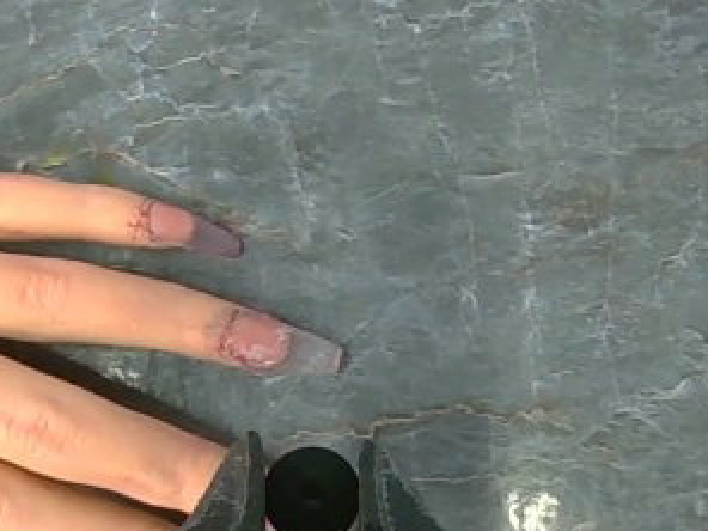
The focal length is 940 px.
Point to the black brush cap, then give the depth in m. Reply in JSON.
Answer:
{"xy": [314, 501], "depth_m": 0.131}

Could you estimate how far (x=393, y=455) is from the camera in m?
0.19

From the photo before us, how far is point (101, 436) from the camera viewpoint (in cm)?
16.9

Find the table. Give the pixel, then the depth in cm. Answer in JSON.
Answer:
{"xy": [575, 51], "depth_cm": 19.8}

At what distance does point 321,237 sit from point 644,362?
0.07 meters

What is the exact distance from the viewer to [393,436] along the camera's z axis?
18.7 cm

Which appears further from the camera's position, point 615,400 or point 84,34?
point 84,34

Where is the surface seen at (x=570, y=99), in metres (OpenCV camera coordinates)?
(0.044, -0.034, 0.197)

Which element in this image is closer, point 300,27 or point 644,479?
point 644,479

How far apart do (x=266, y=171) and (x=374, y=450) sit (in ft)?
0.25

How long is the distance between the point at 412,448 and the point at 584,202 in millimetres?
61

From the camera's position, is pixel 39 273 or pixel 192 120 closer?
pixel 39 273

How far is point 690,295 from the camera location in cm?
18.8

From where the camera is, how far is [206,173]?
19.9 centimetres

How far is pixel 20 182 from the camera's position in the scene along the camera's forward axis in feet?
0.60

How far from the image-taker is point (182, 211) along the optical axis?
7.49 inches

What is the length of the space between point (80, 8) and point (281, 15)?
44mm

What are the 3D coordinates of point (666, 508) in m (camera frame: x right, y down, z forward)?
(0.061, 0.048, 0.182)

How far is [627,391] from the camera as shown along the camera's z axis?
0.610 feet
